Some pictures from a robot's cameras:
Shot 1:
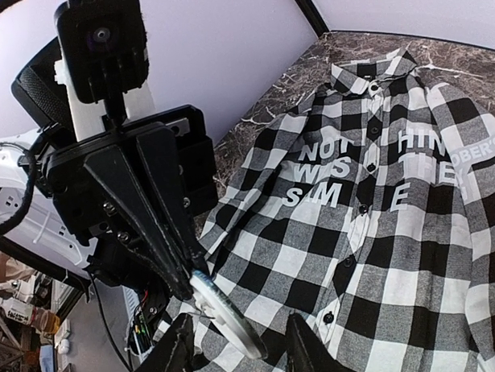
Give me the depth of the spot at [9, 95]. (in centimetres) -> 40.8
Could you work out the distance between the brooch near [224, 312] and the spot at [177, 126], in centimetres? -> 11.3
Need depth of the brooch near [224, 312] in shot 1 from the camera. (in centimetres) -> 8.1
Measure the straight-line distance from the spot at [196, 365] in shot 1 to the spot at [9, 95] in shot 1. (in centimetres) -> 62.1
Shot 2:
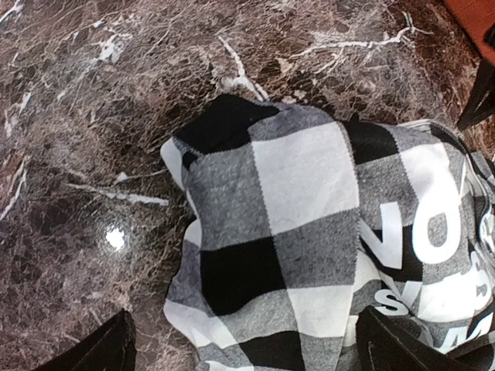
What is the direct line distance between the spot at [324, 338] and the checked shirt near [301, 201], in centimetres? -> 8.7
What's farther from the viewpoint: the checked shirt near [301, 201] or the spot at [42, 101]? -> spot at [42, 101]
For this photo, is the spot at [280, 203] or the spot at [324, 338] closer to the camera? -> spot at [280, 203]
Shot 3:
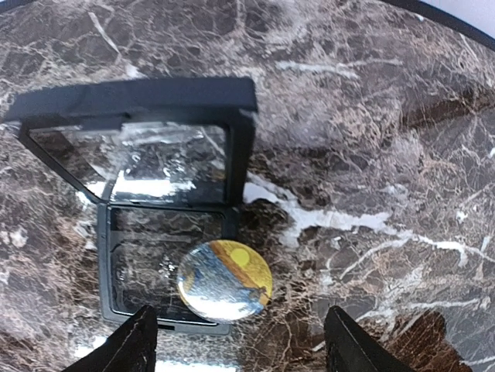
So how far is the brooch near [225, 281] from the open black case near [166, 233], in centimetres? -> 3.8
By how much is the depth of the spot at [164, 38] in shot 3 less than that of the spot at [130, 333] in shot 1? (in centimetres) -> 33.9
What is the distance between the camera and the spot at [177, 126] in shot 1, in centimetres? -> 15.9
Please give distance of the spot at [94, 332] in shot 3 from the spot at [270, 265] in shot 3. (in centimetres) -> 11.3
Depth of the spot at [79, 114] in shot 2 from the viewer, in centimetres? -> 18.2
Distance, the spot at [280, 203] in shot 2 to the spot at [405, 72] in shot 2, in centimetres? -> 24.3
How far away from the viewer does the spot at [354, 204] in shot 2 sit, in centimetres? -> 10.4
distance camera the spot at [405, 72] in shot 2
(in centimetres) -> 23.0
